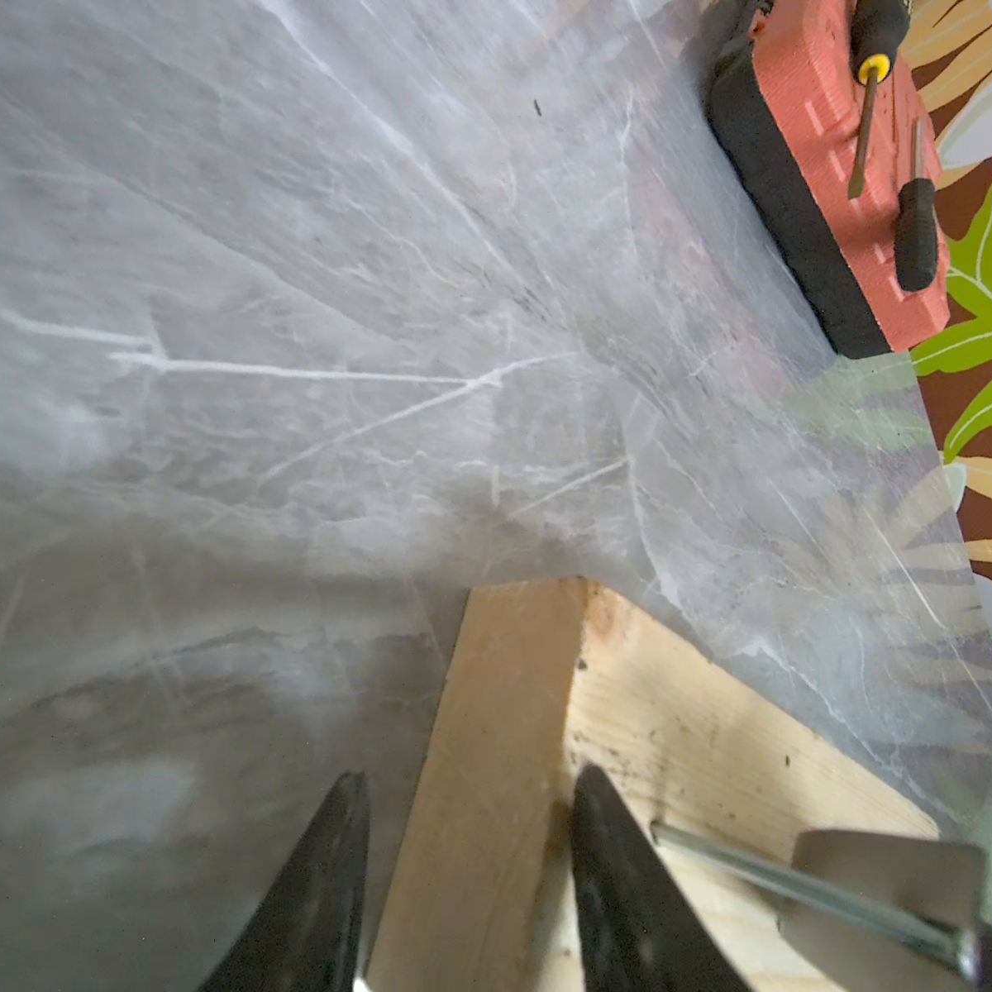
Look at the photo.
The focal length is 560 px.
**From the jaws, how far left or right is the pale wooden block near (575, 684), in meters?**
0.020 m to the right

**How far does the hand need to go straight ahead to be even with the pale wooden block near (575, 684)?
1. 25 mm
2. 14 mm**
2.

